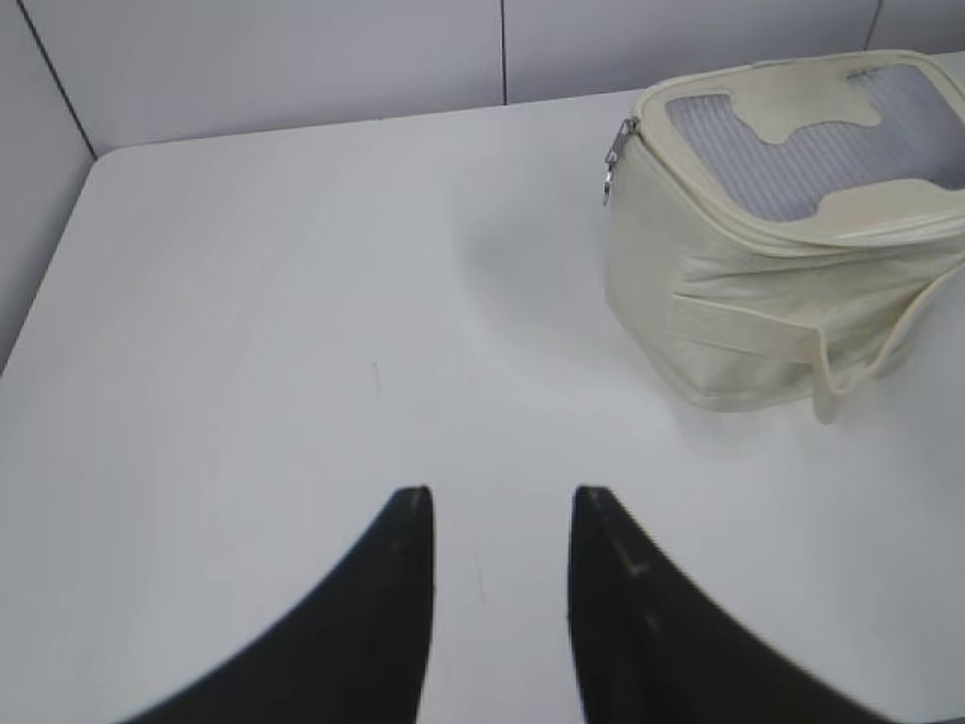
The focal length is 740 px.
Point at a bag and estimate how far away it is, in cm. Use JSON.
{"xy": [784, 243], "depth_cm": 34.8}
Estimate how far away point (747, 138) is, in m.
0.397
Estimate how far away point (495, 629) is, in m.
0.357
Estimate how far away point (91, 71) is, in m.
0.641
